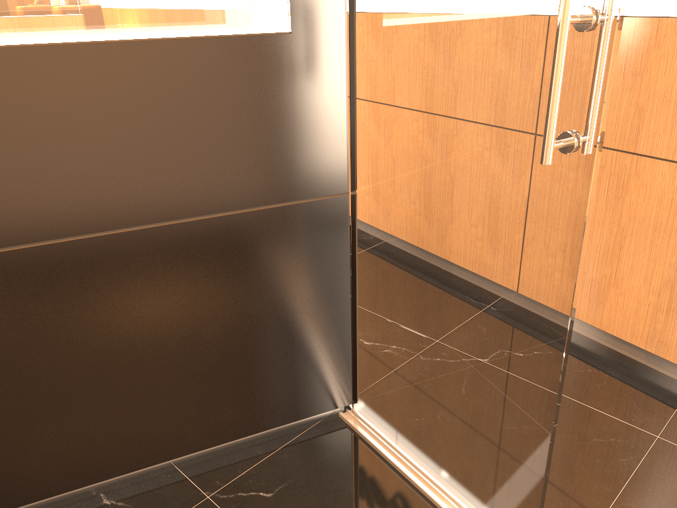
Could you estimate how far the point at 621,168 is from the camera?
8.00ft

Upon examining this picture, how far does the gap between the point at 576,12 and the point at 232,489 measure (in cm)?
176

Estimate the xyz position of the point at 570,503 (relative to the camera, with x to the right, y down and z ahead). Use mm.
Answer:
(763, 822, 1932)

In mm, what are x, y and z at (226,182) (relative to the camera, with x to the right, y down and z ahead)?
(-342, -219, 1789)

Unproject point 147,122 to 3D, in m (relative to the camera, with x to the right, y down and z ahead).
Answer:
(-0.53, -0.37, 1.63)

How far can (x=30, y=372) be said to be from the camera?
1750 mm

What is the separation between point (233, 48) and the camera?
5.43 ft

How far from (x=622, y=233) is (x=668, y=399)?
0.71 meters

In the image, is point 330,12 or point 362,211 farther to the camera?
point 362,211

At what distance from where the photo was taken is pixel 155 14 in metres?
1.55

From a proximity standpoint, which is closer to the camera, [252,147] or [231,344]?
[252,147]

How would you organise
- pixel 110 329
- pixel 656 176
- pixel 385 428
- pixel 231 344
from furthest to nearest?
pixel 656 176, pixel 385 428, pixel 231 344, pixel 110 329

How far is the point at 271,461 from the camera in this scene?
2.13 meters

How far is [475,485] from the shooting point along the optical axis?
1.80m

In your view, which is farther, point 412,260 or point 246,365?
point 246,365

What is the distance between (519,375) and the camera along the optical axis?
1534 millimetres

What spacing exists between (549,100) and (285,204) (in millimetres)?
955

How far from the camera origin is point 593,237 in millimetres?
2628

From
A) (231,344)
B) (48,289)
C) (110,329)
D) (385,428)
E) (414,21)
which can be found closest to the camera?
(414,21)

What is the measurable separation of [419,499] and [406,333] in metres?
0.57

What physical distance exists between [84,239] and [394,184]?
2.99ft

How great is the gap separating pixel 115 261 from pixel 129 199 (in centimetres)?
20

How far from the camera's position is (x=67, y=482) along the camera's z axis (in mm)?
1936
